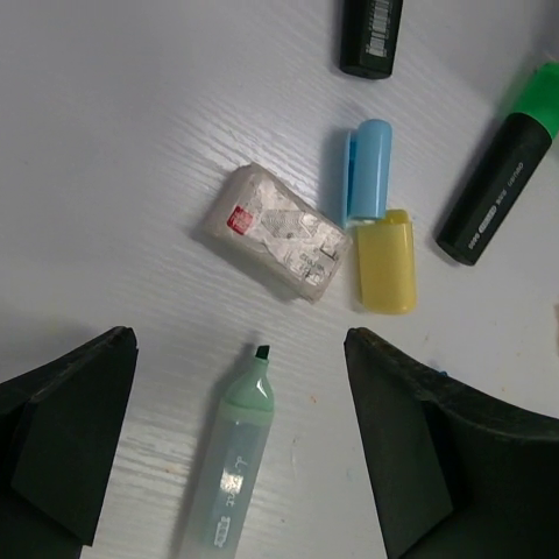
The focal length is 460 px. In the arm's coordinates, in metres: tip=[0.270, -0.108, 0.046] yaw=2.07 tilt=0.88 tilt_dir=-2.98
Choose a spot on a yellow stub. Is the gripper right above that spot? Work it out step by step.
Yellow stub: pixel (386, 239)
Where the gripper would land: (208, 320)
Error right in the picture ≈ 0.073 m
Error up in the picture ≈ 0.031 m
Picture right, in the arm's axes = (cos(yaw), sin(yaw)) = (cos(2.07), sin(2.07)) = (-0.479, 0.878)
Picture up, in the arm's axes = (-sin(yaw), cos(yaw)) = (-0.878, -0.479)
Move = error right × picture right + error up × picture up = 0.073 × (-0.479, 0.878) + 0.031 × (-0.878, -0.479) = (-0.062, 0.049) m
New position = tip + move = (0.270, -0.108) + (-0.062, 0.049) = (0.208, -0.059) m
Distance to move = √((-0.062)² + 0.049²) = 0.079 m
Lined up (within 0.02 m)? 0.079 ≥ 0.02, so no
